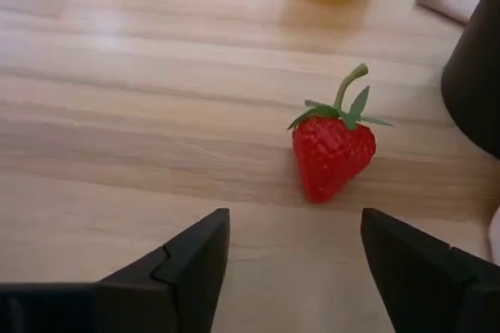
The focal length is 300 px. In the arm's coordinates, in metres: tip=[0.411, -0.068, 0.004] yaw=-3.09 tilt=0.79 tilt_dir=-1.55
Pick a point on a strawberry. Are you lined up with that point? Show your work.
Strawberry: pixel (332, 158)
Where the gripper would land if it went straight down: (297, 229)
Gap right in the image ≈ 0.011 m
Gap up in the image ≈ 0.021 m
Image right, in the arm's axes = (cos(yaw), sin(yaw)) = (cos(-3.09), sin(-3.09)) = (-0.999, -0.052)
Image up, in the arm's axes = (-sin(yaw), cos(yaw)) = (0.052, -0.999)
Move = gap right * image right + gap up * image up = 0.011 * (-0.999, -0.052) + 0.021 * (0.052, -0.999) = (-0.010, -0.022) m
Target = tip + move = (0.411, -0.068) + (-0.010, -0.022) = (0.401, -0.090) m
Distance to move = sqrt((-0.010)^2 + (-0.022)^2) = 0.024 m
Lined up (within 0.02 m)? 0.024 >= 0.02, so no
